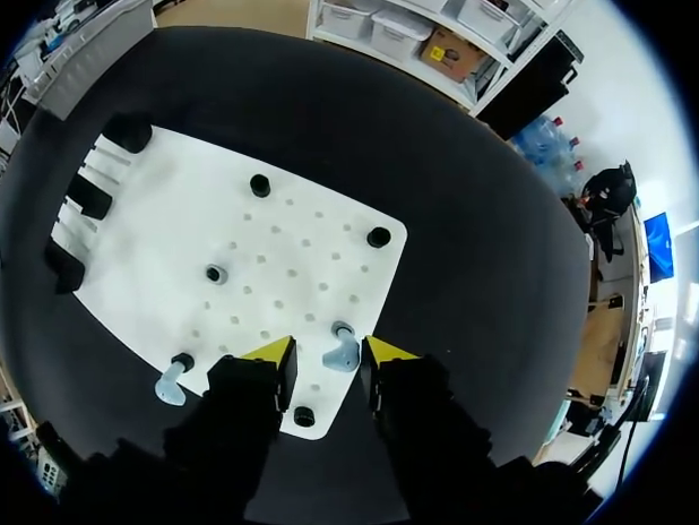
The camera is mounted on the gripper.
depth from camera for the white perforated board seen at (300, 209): 14.4 cm.
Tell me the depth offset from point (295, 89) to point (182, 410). -5.3 cm.
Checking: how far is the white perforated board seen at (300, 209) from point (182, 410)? 16.2 cm.
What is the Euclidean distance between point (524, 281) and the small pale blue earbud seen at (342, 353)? 19.5 cm.
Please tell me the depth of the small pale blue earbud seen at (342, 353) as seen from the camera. 10.3 cm.
